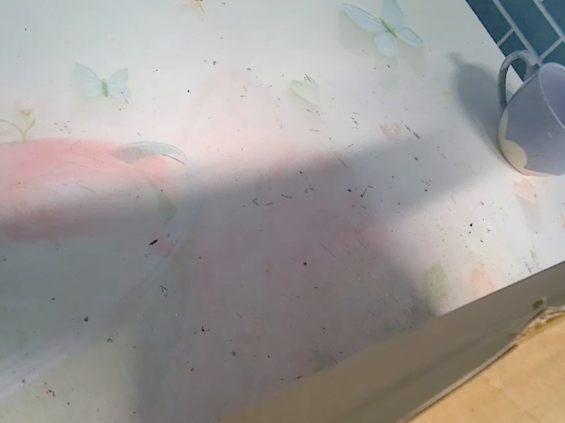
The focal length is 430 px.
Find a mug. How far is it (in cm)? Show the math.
Location: (557, 122)
Opposite edges: (556, 63), (557, 175)
Apparent span = √((557 - 556)² + (175 - 63)²) = 112 px
Physical span ≈ 12.4 cm
Depth = focal length × physical span / apparent span = 430 × 12.4 / 112 = 47.6 cm
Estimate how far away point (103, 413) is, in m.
0.257
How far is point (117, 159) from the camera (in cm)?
32.5
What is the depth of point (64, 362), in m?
0.260
